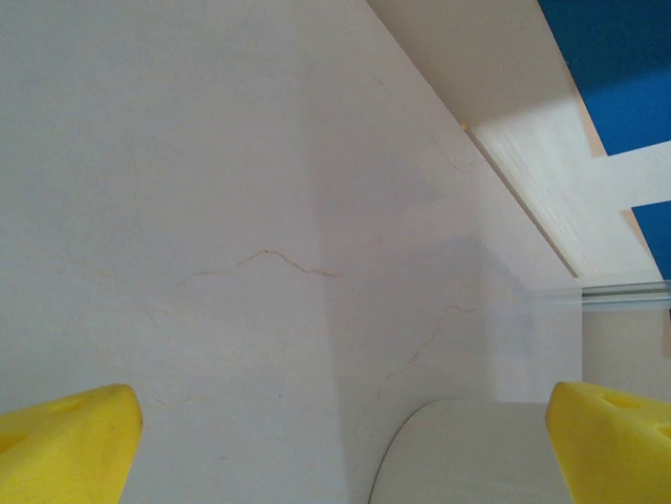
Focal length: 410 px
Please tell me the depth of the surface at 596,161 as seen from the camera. ~55.0 cm.
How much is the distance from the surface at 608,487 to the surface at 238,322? ~21.5 cm.
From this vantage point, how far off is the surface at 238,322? ~25.9 cm.
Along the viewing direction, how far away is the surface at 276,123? ~30.5 cm.
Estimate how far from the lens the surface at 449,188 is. ~48.0 cm.
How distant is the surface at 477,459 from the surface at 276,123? ~28.9 cm.
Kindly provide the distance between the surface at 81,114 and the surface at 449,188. ~37.6 cm.
